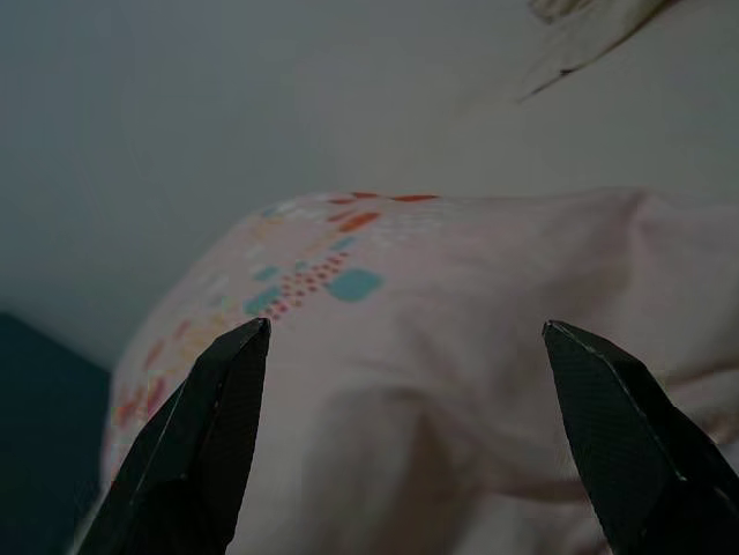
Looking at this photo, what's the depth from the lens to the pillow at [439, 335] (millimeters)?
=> 193 millimeters.
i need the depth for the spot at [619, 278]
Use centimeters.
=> 20.9 centimeters.
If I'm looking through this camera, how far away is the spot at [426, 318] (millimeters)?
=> 198 millimeters.
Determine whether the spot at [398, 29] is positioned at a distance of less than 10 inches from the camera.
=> No.
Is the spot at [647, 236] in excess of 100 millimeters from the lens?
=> Yes.
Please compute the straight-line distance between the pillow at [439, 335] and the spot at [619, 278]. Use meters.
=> 0.088 meters.
